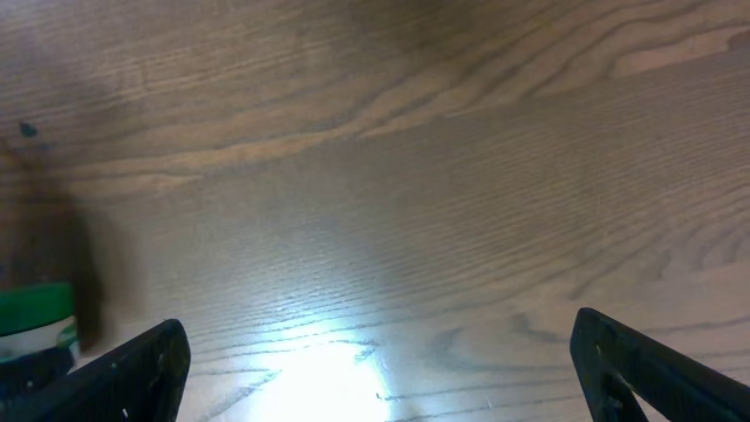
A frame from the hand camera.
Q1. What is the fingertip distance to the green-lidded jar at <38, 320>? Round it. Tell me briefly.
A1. The distance separating the green-lidded jar at <38, 320> from the fingertips is 30 cm.

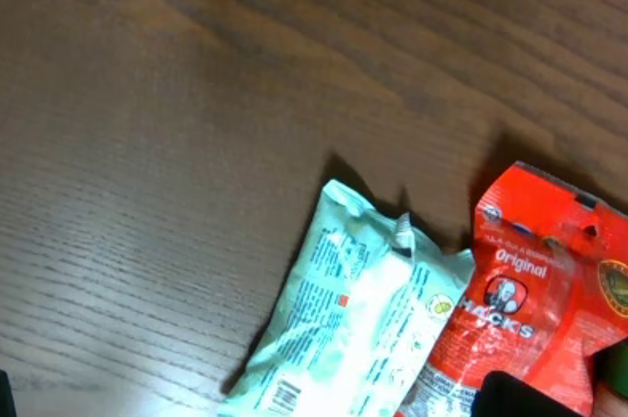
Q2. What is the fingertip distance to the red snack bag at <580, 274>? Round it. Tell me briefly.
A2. The distance separating the red snack bag at <580, 274> from the fingertips is 21 cm.

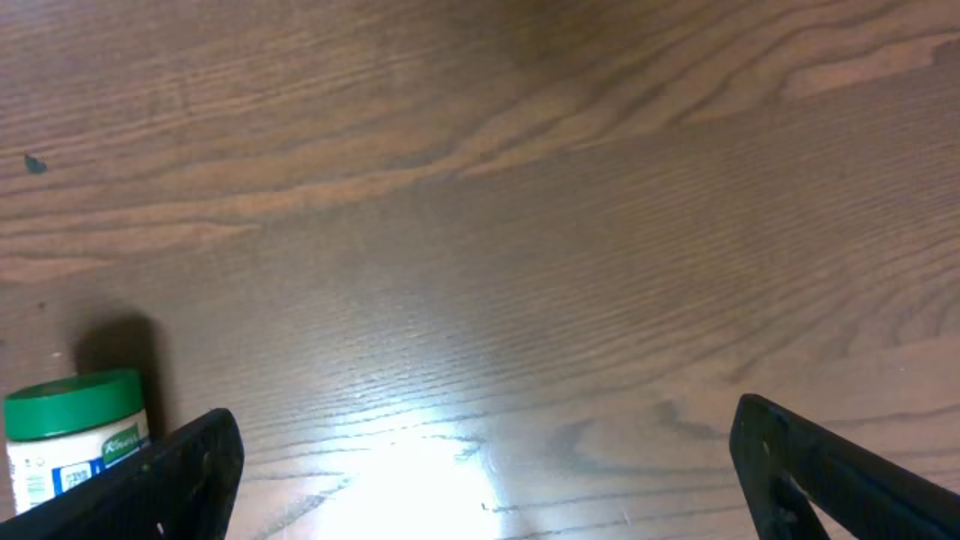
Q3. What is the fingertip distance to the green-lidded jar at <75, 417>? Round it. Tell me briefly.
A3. The distance separating the green-lidded jar at <75, 417> from the fingertips is 30 cm.

